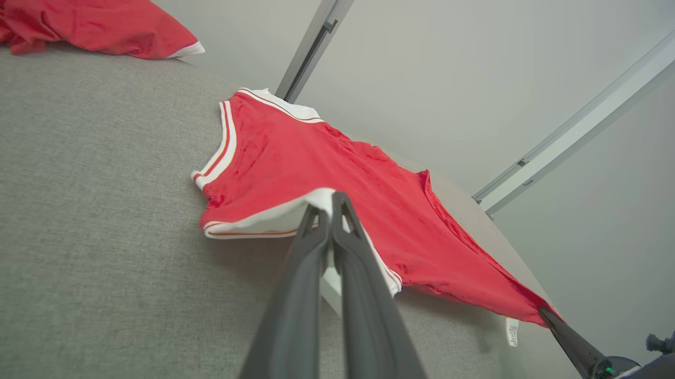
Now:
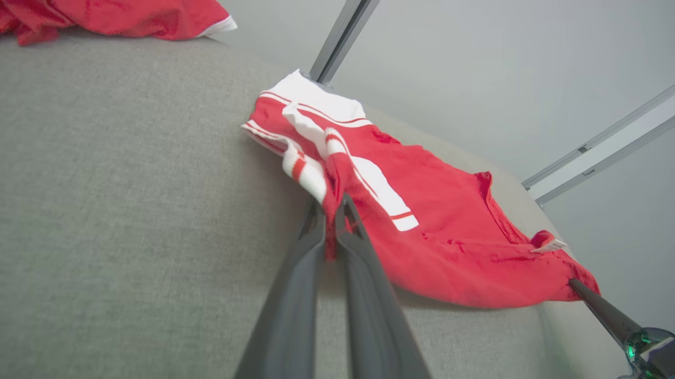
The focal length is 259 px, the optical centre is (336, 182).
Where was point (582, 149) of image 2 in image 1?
[521, 163]
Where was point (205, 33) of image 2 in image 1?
[176, 55]
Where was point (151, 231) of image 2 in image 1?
[126, 198]
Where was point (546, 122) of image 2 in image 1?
[486, 139]
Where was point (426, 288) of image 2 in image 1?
hidden
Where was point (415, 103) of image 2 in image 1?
[371, 124]
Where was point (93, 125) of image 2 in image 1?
[77, 117]
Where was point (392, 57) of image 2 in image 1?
[348, 83]
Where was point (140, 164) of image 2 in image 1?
[118, 149]
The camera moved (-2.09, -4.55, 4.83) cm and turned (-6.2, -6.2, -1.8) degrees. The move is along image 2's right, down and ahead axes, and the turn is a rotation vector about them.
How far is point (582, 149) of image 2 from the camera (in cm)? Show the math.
In image 1: (521, 163)
Lens distortion: too large to triangulate
Estimated depth ≈ 100.6 cm
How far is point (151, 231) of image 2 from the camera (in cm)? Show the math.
In image 1: (126, 198)
Lens distortion: small
Without the rotation = (126, 198) rotated by (6.2, 6.2, 1.8) degrees = (169, 164)
Parallax in y = 164 − 231 = -67 px
Pixels from centre = 164 − 182 = -18 px
Depth = (focal length × move down − pixels from centre × move ahead) / parallax = (259 × (-4.55) − (-18) × 4.83) / (-67) = (-1178.45 − (-86.94)) / (-67) = -1091.51 / (-67) = 16.3 cm
